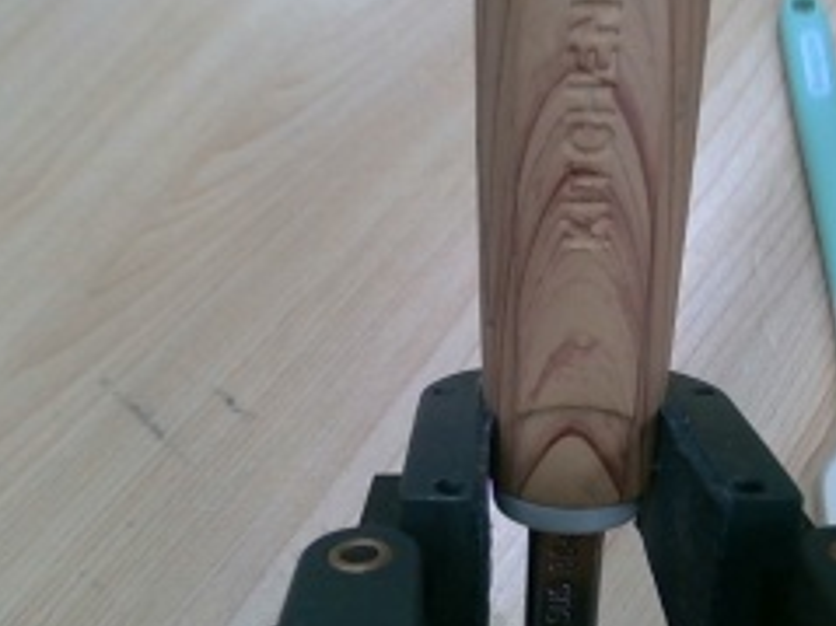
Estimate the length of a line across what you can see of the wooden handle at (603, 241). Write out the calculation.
Real size ≈ 2.2 cm
Endpoints: (484, 241), (680, 241)
Size in pixels = 680 - 484 = 196 px
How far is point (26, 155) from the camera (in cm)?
26.0
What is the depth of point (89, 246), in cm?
24.6
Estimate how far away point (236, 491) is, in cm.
21.7
